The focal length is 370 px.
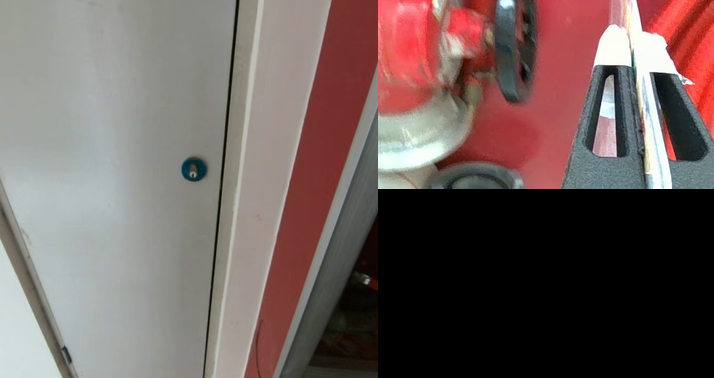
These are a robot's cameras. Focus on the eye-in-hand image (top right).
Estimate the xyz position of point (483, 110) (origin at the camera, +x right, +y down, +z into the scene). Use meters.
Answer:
(-0.068, 0.017, 0.433)

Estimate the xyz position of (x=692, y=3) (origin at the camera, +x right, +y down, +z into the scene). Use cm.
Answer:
(11.2, -7.0, 27.1)

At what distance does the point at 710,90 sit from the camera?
0.259m

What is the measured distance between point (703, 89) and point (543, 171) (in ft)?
0.820

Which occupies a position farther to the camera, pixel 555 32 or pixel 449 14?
pixel 555 32

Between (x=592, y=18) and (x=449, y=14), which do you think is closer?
(x=449, y=14)

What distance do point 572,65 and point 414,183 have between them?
0.202m

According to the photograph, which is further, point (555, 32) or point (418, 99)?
point (555, 32)

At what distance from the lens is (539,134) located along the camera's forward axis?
1.442 feet

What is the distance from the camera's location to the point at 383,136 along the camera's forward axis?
330 mm

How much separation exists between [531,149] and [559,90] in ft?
0.274

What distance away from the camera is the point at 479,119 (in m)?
0.439

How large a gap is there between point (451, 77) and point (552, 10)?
122mm

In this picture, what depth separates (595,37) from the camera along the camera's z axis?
0.383 metres

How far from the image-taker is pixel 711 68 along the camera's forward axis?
0.842 ft

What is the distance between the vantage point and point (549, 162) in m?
0.455

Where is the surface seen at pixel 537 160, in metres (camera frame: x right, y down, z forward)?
(-0.009, 0.077, 0.455)

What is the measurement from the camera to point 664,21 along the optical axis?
0.278 metres

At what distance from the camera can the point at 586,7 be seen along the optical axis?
1.215ft

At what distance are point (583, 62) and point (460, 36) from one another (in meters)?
0.145

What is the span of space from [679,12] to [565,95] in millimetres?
174
